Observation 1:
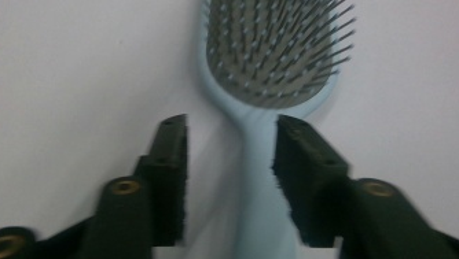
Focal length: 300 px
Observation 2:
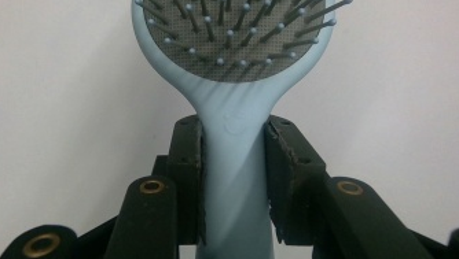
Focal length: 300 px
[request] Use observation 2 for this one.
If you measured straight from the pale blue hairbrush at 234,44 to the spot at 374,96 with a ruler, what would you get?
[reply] 159 mm
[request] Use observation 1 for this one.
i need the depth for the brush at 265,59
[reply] 143 mm
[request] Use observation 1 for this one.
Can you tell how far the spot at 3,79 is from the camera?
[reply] 157 mm
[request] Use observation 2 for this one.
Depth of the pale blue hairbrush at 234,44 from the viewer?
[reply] 94 mm
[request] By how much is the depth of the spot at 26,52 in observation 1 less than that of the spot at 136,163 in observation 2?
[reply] 47 mm
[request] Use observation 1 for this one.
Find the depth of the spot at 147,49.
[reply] 166 mm
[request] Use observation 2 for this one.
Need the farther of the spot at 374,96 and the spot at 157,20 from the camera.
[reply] the spot at 374,96
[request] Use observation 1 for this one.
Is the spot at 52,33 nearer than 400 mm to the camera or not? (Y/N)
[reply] Y
